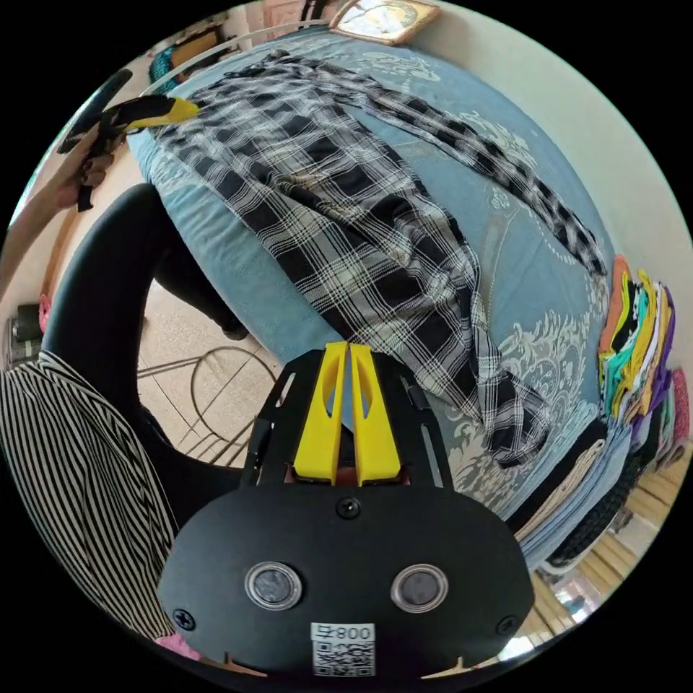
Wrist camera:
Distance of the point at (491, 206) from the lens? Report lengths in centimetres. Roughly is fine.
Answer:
About 22 centimetres.
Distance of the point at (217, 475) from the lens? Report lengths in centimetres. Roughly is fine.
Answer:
About 22 centimetres.
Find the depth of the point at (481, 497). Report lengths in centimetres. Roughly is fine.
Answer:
About 26 centimetres.
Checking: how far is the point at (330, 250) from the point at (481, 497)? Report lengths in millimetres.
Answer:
About 460 millimetres.
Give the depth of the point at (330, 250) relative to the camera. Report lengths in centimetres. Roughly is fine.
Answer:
About 20 centimetres.
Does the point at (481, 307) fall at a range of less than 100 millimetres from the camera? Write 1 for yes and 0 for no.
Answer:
0
